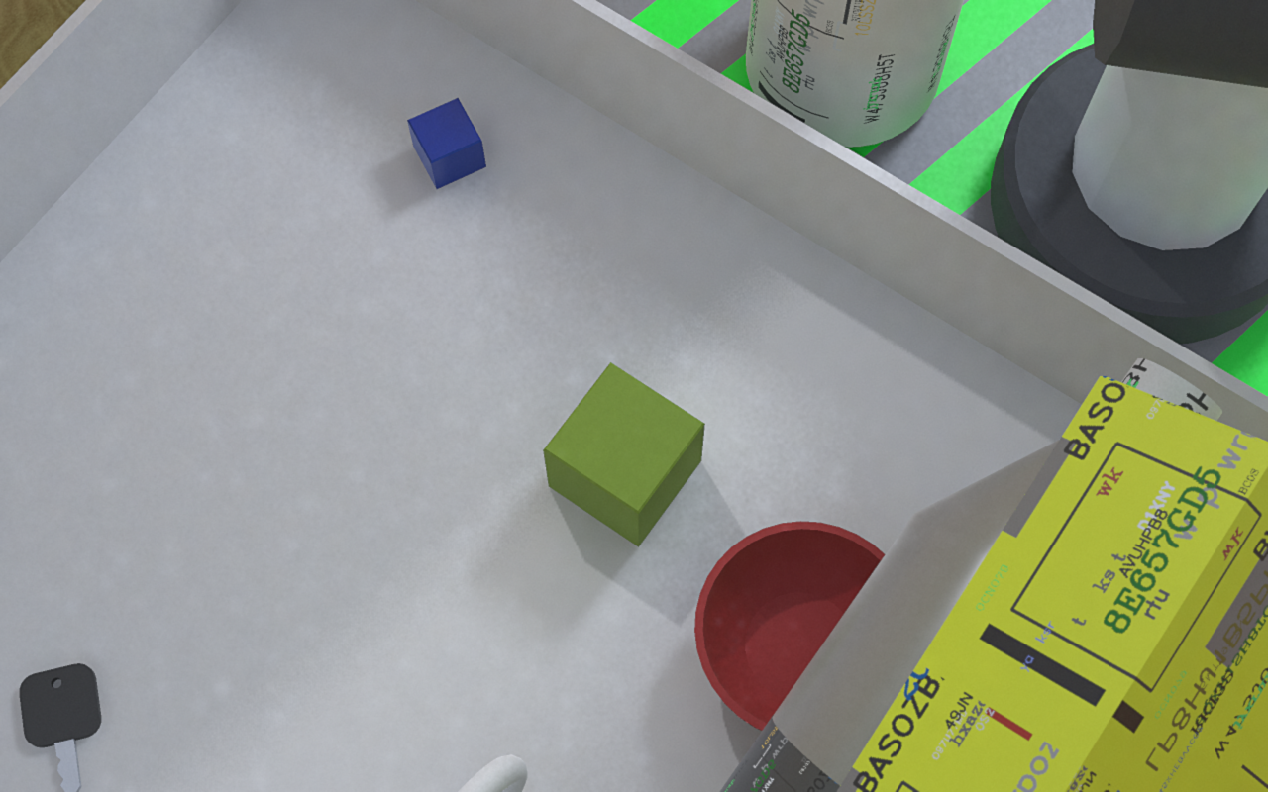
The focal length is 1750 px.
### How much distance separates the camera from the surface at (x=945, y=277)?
~0.672 metres.

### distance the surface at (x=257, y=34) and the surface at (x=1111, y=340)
~0.380 metres.

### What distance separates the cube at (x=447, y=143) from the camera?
~0.707 metres.

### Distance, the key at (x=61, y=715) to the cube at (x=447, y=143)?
~0.265 metres.

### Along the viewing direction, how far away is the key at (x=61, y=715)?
~0.641 metres.

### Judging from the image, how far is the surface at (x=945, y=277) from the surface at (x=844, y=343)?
~0.050 metres.

